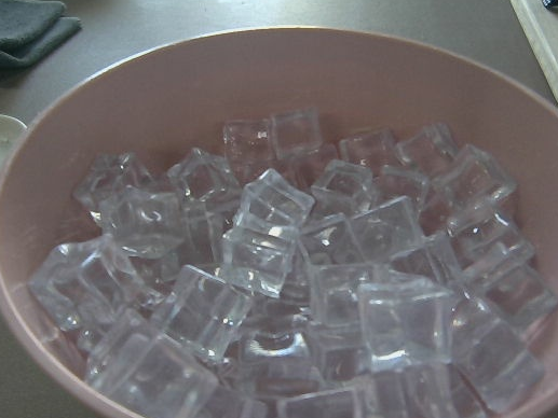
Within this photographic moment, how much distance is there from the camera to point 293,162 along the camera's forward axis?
0.25m

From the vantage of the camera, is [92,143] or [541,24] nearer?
[92,143]

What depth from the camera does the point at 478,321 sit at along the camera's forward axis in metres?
0.16

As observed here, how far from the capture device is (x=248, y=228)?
0.655ft

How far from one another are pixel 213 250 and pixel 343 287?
2.34 inches

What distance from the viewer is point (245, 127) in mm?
254

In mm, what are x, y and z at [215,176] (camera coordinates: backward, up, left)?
(-232, 15, 29)

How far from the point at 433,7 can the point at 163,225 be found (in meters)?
0.41

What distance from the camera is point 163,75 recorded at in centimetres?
23.1

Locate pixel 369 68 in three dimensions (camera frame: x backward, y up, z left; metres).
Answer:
(-0.242, 0.067, -0.043)

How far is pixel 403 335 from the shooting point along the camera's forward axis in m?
0.15

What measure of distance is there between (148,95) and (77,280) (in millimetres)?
103

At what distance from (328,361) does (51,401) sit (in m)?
0.13

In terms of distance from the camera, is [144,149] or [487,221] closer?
[487,221]

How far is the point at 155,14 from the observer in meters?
0.48

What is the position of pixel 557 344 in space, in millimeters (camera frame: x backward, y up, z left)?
(-153, -42, -86)

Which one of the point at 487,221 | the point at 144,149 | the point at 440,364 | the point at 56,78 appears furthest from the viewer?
the point at 56,78

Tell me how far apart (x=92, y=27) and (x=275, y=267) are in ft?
1.21

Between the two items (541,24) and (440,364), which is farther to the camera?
(541,24)

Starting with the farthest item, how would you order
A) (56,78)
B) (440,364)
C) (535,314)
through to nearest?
(56,78), (535,314), (440,364)

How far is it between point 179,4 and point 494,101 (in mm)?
377

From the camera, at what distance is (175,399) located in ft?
0.44

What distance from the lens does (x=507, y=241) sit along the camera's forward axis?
0.19m
